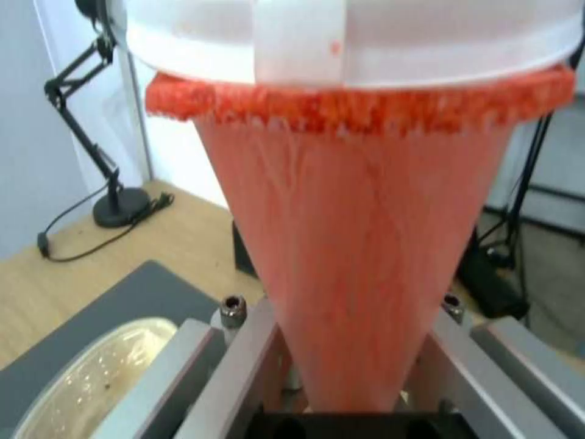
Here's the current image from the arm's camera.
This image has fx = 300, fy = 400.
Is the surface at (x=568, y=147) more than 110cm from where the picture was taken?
yes
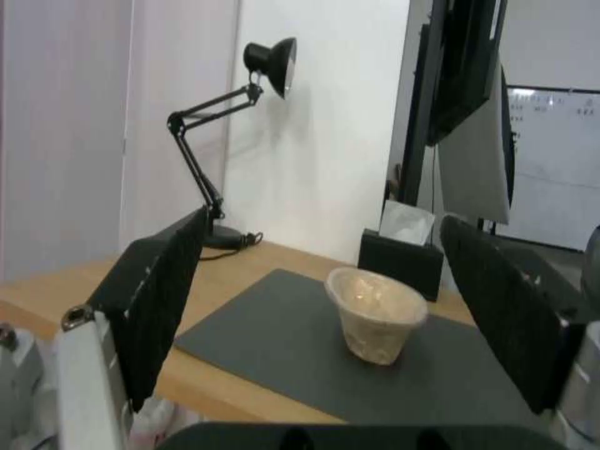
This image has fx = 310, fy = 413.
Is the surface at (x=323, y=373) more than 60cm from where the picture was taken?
no
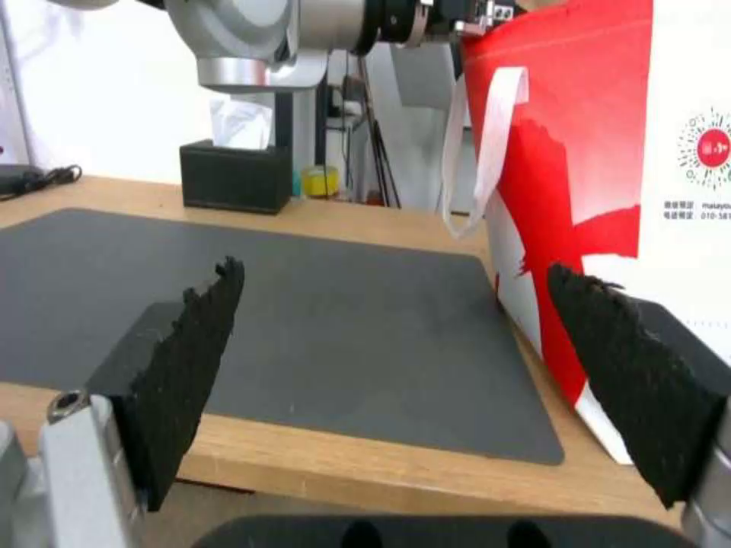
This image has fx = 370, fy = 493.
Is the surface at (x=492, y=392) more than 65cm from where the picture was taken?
no
